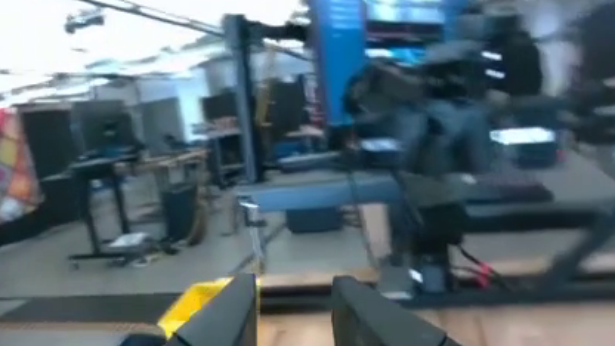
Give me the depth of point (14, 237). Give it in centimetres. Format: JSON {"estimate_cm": 478.0}
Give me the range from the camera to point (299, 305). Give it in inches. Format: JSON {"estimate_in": 28.7}
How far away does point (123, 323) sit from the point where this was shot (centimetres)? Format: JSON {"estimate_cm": 279.8}
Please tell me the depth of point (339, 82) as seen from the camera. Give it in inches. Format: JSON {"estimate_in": 38.9}
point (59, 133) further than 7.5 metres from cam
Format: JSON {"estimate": false}
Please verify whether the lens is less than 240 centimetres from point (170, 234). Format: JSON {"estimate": false}
